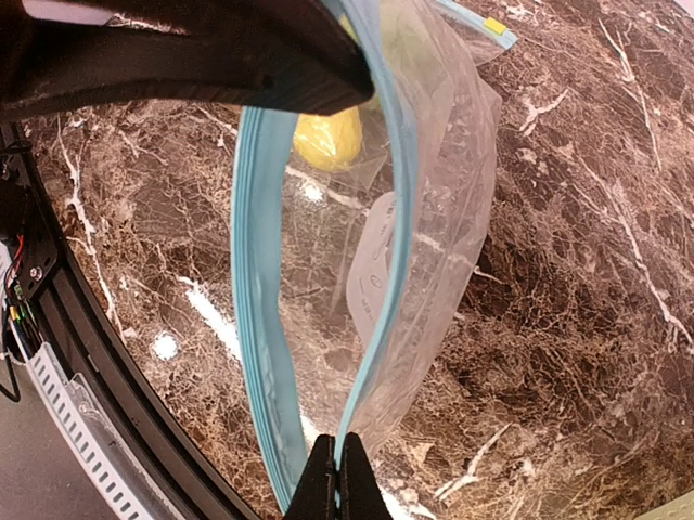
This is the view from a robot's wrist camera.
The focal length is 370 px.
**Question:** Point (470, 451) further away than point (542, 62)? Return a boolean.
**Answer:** False

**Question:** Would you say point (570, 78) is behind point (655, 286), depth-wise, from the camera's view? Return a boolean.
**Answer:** True

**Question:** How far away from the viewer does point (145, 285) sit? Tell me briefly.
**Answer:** 27.0 centimetres, roughly.

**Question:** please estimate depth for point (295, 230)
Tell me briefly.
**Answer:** It's roughly 26.0 centimetres from the lens.

